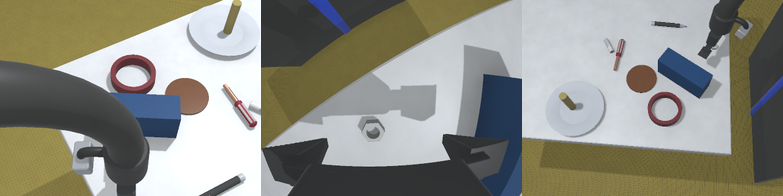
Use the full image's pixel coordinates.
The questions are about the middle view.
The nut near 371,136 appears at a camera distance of 14 cm.
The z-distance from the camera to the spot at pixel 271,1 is 18 cm.
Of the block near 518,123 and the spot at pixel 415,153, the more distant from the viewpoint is the spot at pixel 415,153.
